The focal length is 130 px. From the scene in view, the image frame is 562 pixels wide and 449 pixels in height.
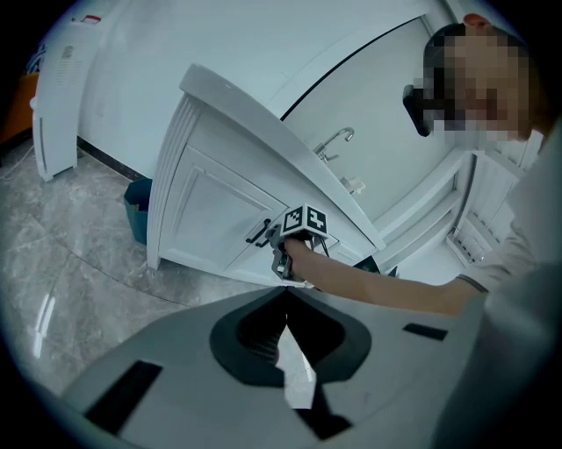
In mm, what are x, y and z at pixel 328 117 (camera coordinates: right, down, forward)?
(290, -686, 688)

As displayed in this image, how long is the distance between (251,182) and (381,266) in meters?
3.242

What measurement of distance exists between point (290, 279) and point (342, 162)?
97.3 cm

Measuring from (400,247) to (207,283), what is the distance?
2834mm

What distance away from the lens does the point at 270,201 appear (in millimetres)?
342

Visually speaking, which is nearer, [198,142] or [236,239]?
[198,142]

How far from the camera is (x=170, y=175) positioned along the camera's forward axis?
0.240 metres

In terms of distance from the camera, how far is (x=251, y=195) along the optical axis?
1.050 feet

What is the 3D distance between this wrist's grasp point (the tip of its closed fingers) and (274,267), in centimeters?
20.5

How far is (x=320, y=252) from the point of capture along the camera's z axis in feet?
1.821

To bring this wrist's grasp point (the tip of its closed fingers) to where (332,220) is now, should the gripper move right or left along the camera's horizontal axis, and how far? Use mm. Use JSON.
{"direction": "right", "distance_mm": 154}

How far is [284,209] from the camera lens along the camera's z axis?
0.370 meters

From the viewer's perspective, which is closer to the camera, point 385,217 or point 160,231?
point 160,231

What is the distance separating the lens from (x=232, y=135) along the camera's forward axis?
0.705 ft

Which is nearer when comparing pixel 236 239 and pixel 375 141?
pixel 236 239

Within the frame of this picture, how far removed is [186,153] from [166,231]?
0.282m

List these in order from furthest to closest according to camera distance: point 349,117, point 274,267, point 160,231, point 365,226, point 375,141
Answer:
point 375,141 → point 349,117 → point 365,226 → point 160,231 → point 274,267

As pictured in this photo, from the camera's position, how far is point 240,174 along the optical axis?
0.909 ft

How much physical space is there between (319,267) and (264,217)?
0.700 feet

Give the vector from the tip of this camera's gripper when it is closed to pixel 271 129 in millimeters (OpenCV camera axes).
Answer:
(-28, -215, 85)

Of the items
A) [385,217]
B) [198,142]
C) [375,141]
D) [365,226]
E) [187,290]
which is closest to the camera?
[198,142]

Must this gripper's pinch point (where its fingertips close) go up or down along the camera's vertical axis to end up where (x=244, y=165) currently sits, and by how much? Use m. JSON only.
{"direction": "up", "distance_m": 0.181}

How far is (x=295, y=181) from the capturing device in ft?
1.013

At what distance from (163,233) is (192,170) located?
0.269 metres

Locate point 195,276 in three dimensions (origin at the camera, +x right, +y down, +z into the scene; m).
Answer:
(-0.485, 0.288, 0.625)

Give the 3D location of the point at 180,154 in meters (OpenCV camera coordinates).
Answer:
(-0.214, -0.146, 0.216)

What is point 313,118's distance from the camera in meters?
0.688
